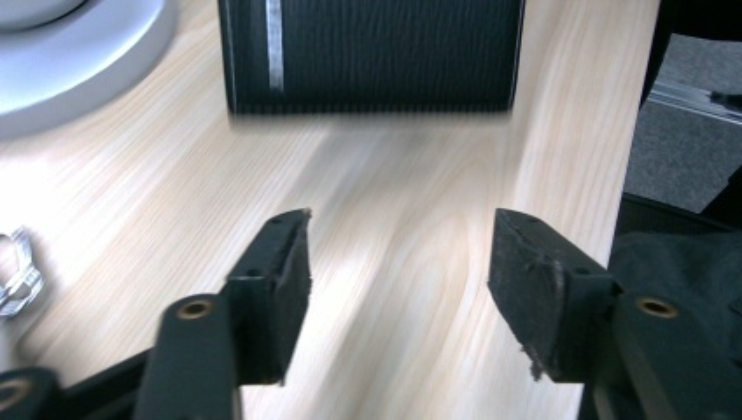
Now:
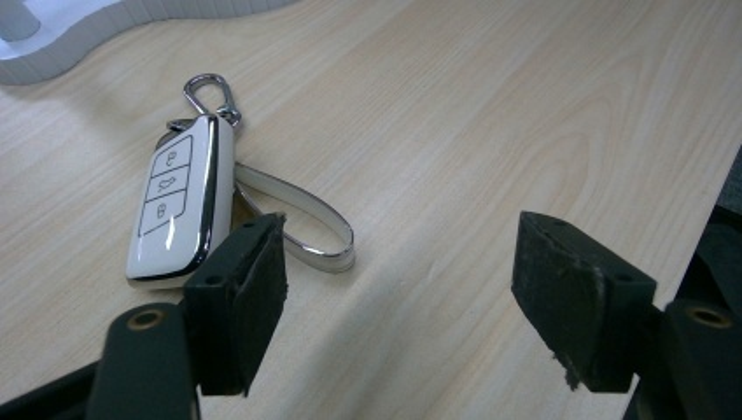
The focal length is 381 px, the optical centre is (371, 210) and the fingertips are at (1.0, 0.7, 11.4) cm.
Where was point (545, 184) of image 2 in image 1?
[425, 291]
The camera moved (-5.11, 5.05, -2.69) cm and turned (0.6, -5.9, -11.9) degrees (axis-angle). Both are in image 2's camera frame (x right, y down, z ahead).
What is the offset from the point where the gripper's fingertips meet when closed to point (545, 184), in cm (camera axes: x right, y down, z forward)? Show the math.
Same point in image 1: (425, 291)
Lens distortion: small
Corrected for the turn = (425, 291) rotated by (-0.6, 5.9, 11.9) degrees = (447, 310)
Shift in y = 310 - 184 = 126 px
Pixels from centre = 310 - 210 = 100 px
Depth = (focal length * move down - pixels from centre * move ahead) / shift = (381 * 5.05 - 100 * (-2.69)) / 126 = (1924.05 - (-269)) / 126 = 2193.05 / 126 = 17.4 cm
Right of the camera = (x - centre x) * depth / focal length = (545 - 371) * 17.4 / 381 = 7.9 cm
Down from the camera = (y - centre y) * depth / focal length = (184 - 210) * 17.4 / 381 = -1.2 cm
From the fingertips = (right, down, depth) - fingertips = (7.9, -1.2, 17.4) - (1.0, 0.7, 11.4) = (6.9, -1.9, 6.0) cm
Is that point where the fingertips would close? no
